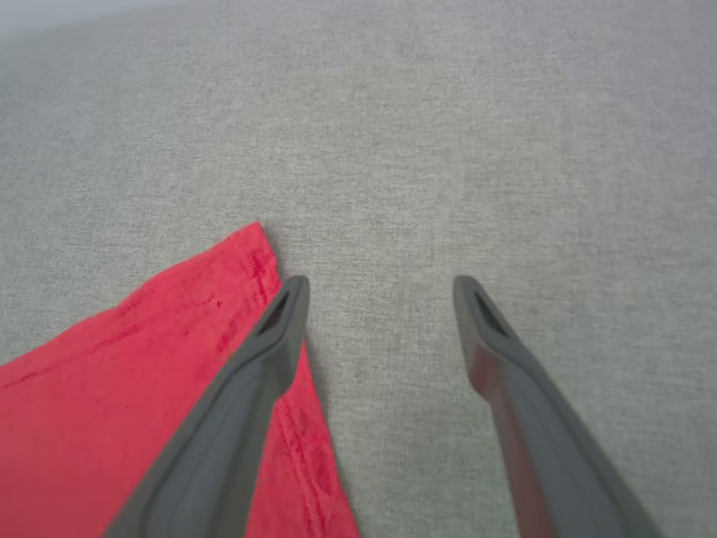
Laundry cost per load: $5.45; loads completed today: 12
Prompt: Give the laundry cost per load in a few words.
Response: $5.45 per load

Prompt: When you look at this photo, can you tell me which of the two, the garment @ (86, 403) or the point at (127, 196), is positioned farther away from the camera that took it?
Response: The point at (127, 196)

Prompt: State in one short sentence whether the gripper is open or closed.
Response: The gripper is open.

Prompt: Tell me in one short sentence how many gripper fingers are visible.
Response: Two gripper fingers are visible.

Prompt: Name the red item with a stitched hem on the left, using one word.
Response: Cloth

